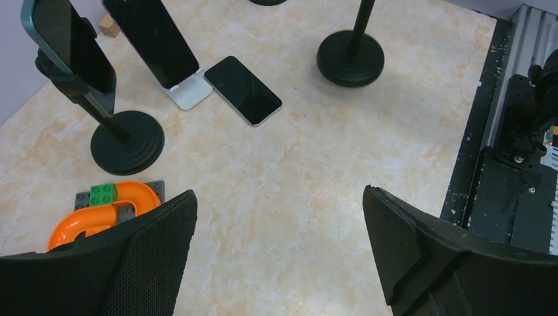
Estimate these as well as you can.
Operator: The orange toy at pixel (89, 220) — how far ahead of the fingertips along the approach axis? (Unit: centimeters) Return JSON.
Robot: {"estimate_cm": 10}
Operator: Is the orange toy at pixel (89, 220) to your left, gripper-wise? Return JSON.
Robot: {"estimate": true}
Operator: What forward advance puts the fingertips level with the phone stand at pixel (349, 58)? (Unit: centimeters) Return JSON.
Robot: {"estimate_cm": 36}
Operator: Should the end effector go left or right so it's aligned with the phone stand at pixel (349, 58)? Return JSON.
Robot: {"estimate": "right"}
